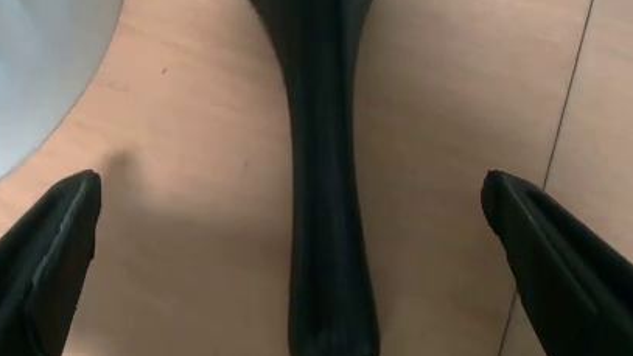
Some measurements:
farther target (point (322, 313), point (434, 56)) - Point (434, 56)
nearer to lens (point (395, 143) / point (616, 31)) - Point (395, 143)
the black utensil handle at (321, 151) range from camera - 13.4 centimeters
range to point (30, 86) - 13.8 centimeters
